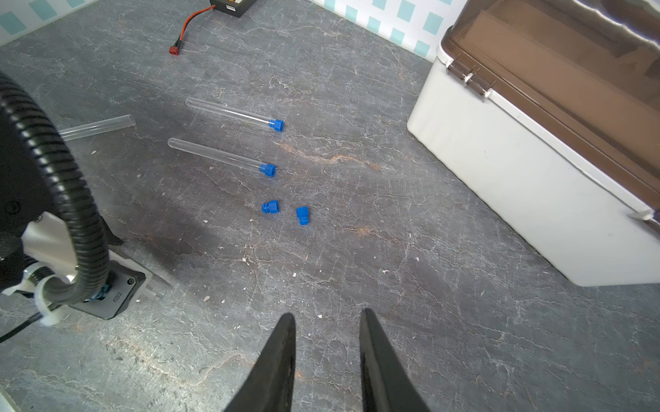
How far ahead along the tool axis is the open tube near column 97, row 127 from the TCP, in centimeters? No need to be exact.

28 cm

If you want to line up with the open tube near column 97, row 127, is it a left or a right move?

left

